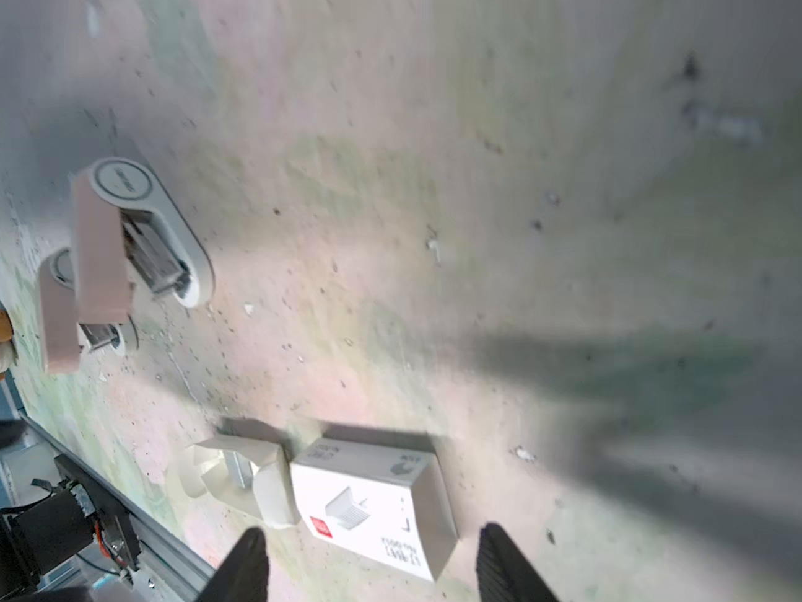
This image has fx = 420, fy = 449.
Is the white sleeve near (374, 512) at a distance of less than 0.6 inches from the tips of the gripper fingers? -> no
Which side would I find the stapler near (148, 242) on relative to my fingers, left or right? -> left
How much up or down, in end-effector terms, separates the jaws' aim from the stapler near (148, 242)? -> up 1.3 inches
